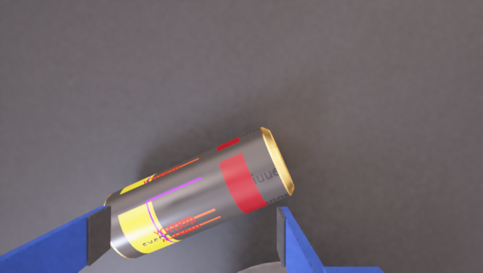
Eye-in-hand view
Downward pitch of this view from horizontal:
82°
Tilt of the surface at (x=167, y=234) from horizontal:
31°
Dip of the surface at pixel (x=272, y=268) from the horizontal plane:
77°
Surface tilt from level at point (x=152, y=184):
56°
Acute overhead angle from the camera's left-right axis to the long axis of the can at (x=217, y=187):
24°
